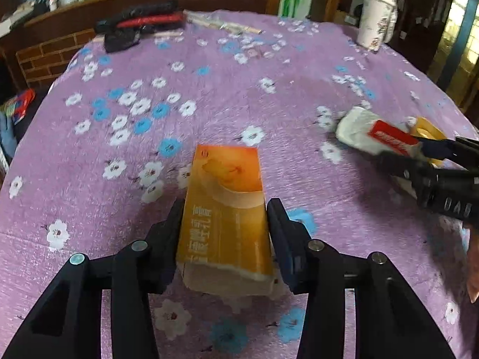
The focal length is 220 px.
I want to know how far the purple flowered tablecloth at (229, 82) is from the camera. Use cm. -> 26.7 centimetres
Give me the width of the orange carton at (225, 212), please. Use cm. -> 4.4 centimetres
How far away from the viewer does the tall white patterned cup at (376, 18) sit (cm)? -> 39.3 centimetres
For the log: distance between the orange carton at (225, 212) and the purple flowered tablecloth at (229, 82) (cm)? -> 19.6 centimetres
